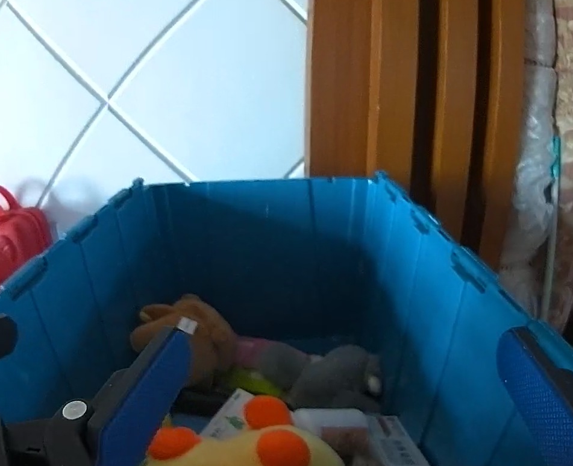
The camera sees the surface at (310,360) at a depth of 50.5 cm.
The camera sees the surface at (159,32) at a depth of 65.0 cm.
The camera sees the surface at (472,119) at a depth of 66.3 cm.
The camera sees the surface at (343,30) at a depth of 60.6 cm.
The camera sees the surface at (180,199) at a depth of 56.9 cm.
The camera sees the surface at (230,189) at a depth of 56.5 cm.
